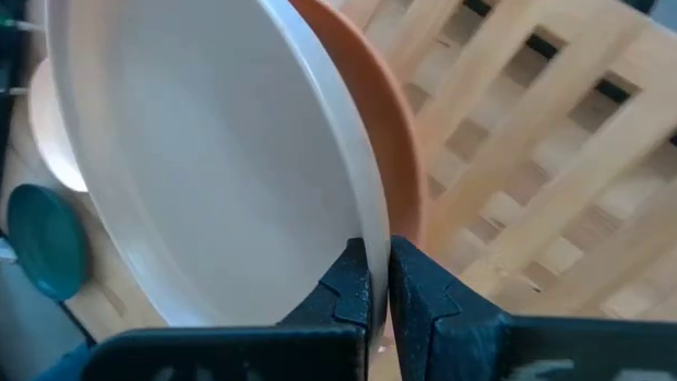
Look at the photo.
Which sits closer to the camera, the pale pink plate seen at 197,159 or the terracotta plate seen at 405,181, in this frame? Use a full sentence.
Of the pale pink plate seen at 197,159 and the terracotta plate seen at 405,181, the camera is closer to the terracotta plate.
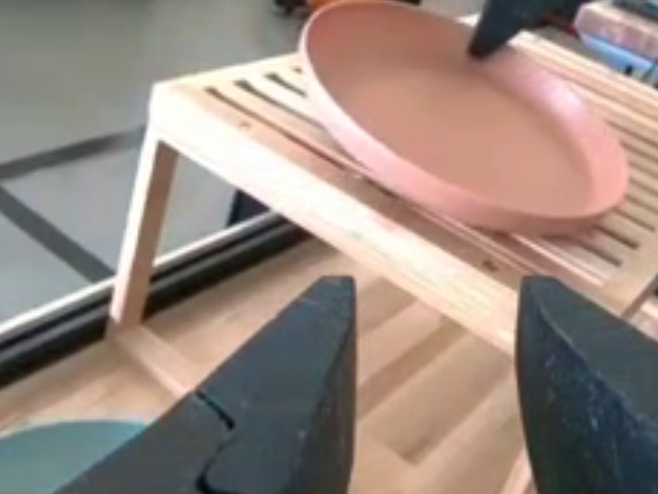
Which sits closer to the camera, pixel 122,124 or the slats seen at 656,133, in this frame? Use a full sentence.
Of pixel 122,124 and the slats seen at 656,133, the camera is closer to the slats seen at 656,133.
